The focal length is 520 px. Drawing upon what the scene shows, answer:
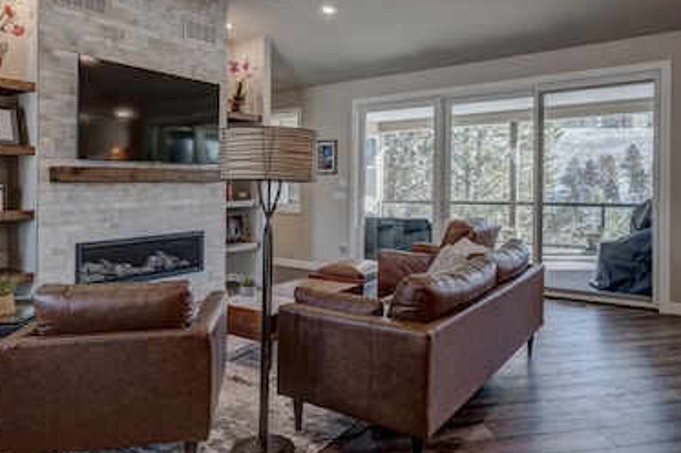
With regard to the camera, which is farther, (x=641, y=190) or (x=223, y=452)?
(x=641, y=190)

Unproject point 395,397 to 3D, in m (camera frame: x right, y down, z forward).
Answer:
(0.24, 0.73, 2.32)

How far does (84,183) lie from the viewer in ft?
15.1

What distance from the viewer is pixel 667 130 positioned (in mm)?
5000

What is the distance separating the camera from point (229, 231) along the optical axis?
6.40 meters

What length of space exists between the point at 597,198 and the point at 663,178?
70 cm

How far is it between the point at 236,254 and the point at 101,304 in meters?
4.47

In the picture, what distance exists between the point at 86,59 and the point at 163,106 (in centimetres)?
81

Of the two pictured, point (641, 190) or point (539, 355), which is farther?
point (641, 190)

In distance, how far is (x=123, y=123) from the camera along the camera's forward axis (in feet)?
15.8

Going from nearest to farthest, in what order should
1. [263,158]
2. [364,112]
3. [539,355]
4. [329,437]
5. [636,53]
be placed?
[263,158] → [329,437] → [539,355] → [636,53] → [364,112]

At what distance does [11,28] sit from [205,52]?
1782 mm

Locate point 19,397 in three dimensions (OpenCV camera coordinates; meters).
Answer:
(-1.24, 0.65, 2.10)

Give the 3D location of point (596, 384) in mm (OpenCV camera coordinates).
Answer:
(1635, 998, 3383)

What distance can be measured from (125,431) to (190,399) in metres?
0.29

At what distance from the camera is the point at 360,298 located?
101 inches

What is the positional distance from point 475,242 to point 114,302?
3.21 meters

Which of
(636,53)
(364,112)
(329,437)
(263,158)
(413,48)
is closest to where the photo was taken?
(263,158)

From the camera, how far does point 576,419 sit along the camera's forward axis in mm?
2904

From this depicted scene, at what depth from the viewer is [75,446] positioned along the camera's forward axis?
2189mm

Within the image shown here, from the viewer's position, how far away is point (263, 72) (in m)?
6.38

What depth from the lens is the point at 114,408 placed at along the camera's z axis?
217 cm
